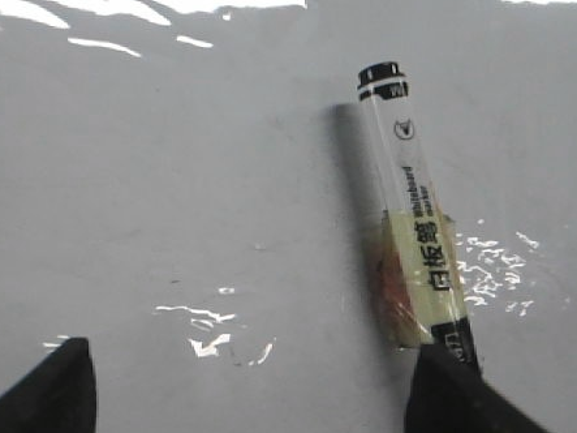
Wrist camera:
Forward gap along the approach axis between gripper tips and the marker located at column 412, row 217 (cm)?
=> Something like 9 centimetres.
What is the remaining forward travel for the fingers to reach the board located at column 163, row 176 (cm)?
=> Roughly 9 centimetres ahead of the tips.
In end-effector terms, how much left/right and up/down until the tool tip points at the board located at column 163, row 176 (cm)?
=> Shift 3 centimetres left and 1 centimetre up.
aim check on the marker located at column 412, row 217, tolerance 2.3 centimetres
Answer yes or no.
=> no
